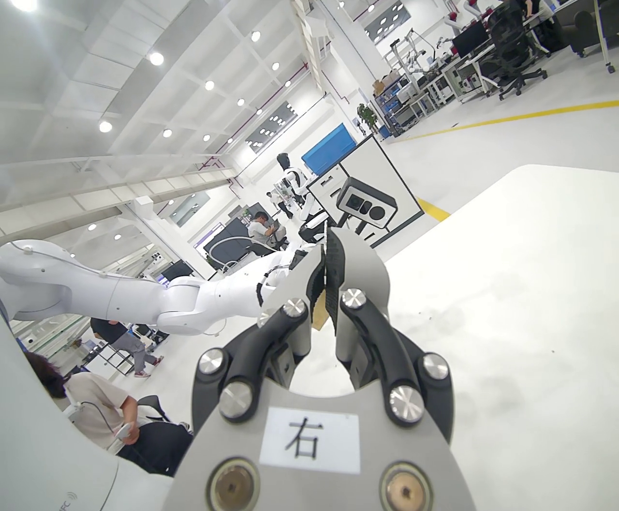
Question: How far is point x=232, y=196 from where the picture was taken, in feet? Reply in plain English.
Answer: The camera is 20.5 ft from point x=232, y=196.

Question: the camera and point x=382, y=17 less than 10 ft apart?
Answer: No

Question: between point x=234, y=142 and point x=208, y=457 which is further from camera
Reply in plain English.
Answer: The more distant is point x=234, y=142.

Question: Depth-wise, which is further back, point x=405, y=280 or point x=77, y=75? Reply in plain English.
Answer: Looks like point x=77, y=75.

Question: Tell me the distance from the viewpoint to point x=134, y=164. (Unit: feet) Reply in plain English.
Answer: 16.1 ft.

Question: How far are point x=77, y=75 and point x=405, y=280 from each other, in feet? Reply in plain English.
Answer: It's about 14.6 ft.

